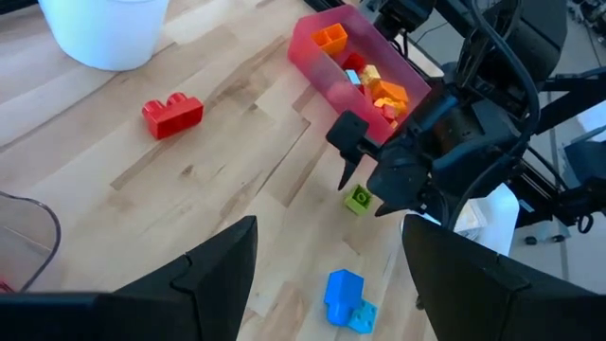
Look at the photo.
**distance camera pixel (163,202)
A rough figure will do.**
roughly 34 centimetres

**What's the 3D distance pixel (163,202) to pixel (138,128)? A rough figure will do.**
roughly 10 centimetres

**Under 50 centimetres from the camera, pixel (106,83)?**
yes

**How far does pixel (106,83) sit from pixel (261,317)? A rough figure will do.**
roughly 33 centimetres

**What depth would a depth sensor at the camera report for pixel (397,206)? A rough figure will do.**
roughly 33 centimetres

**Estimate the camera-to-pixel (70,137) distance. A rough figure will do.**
roughly 33 centimetres

